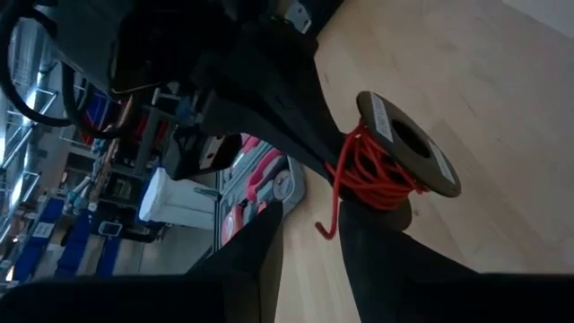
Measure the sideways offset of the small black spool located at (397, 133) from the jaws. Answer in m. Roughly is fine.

0.04 m to the right.

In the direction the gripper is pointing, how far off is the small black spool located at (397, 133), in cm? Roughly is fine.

4 cm.

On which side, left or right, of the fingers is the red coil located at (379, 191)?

Right.

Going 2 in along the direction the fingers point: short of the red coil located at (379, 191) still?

No.

